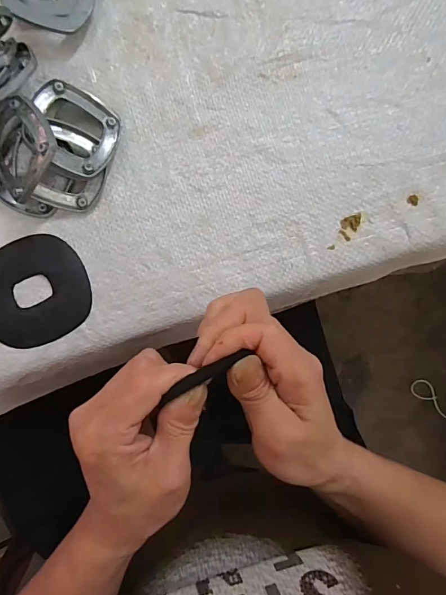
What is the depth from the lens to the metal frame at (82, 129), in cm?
28.2
